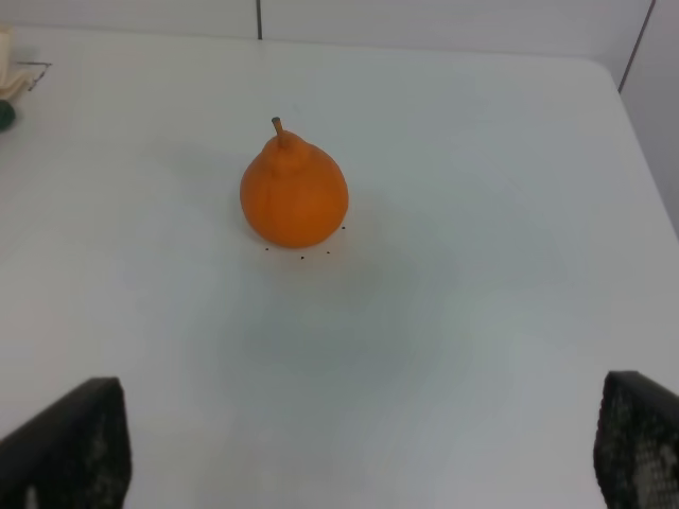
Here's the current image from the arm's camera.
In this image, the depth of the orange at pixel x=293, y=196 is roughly 462 millimetres.
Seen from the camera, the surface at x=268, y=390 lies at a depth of 425 millimetres.
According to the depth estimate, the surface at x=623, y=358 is 452 millimetres from the camera.
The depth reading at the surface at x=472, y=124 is 638 millimetres.
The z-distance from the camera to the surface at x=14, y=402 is 414 millimetres.
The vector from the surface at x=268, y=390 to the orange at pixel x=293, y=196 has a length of 137 millimetres.
